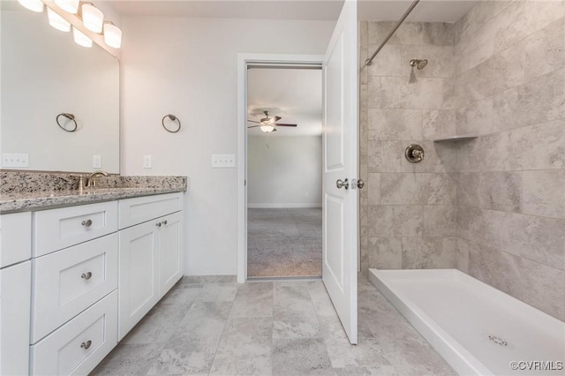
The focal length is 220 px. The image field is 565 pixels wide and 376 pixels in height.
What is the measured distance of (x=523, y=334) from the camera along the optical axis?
1.33m

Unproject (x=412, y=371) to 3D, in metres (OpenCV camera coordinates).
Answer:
(0.62, 0.87, 1.03)

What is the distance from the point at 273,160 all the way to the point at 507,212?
6.37 m

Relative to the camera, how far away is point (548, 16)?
1328 millimetres

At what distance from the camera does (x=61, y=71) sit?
54.1 inches

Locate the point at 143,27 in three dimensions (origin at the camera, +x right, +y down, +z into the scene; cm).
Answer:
(-120, -138, 188)

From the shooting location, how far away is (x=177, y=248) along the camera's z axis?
5.78 ft

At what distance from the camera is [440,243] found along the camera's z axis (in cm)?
203

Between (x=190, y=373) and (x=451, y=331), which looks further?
(x=451, y=331)

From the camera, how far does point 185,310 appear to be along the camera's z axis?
1.51 m

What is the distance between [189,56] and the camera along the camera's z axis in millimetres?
1901

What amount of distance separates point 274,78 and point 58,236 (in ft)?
10.8

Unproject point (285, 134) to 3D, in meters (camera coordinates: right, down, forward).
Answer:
(0.10, -1.79, 7.30)

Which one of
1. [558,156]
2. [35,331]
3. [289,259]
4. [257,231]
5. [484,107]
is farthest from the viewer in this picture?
[257,231]

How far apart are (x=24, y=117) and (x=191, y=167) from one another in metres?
0.97

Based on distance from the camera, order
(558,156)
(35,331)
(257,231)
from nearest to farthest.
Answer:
(35,331) → (558,156) → (257,231)

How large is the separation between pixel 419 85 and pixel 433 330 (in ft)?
6.39

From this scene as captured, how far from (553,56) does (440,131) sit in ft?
2.51

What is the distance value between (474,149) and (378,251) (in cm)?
117

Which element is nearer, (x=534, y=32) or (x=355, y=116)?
(x=355, y=116)

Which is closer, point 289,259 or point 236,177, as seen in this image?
point 236,177

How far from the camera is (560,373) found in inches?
43.4

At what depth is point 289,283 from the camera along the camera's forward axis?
1.90 m
